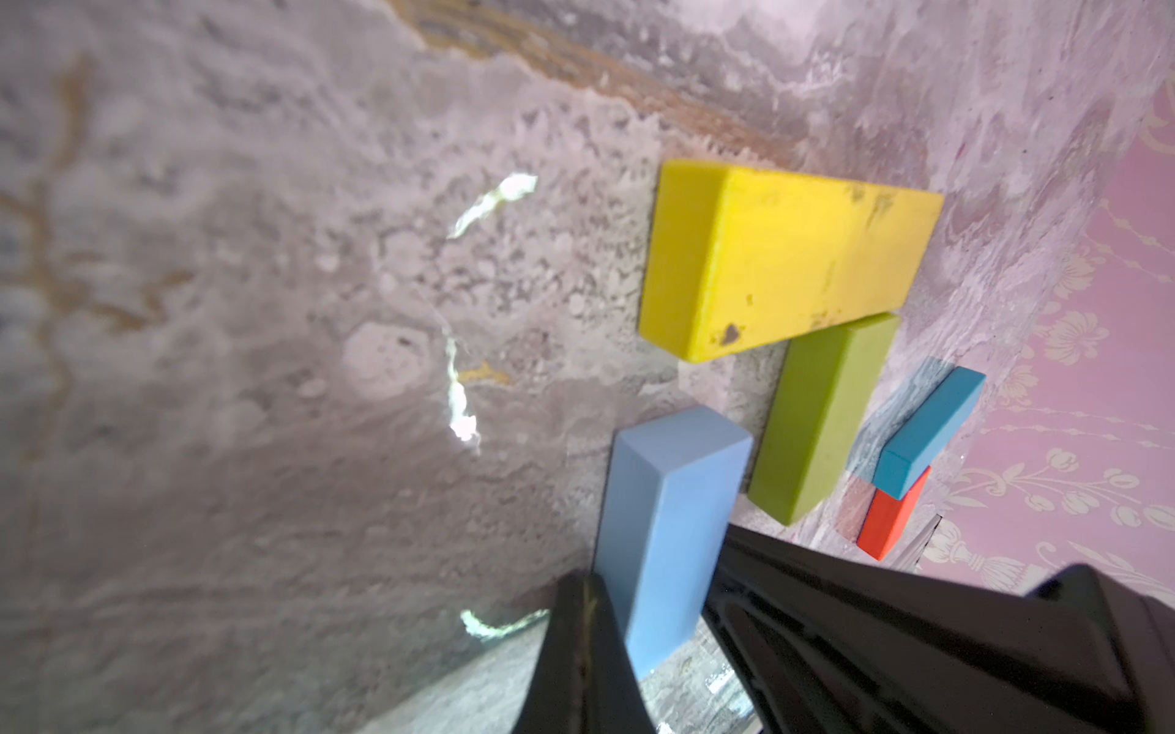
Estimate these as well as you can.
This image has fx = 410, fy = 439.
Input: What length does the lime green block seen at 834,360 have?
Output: 59 millimeters
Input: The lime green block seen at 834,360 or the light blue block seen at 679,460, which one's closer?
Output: the light blue block
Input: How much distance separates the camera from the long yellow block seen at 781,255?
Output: 71 millimeters
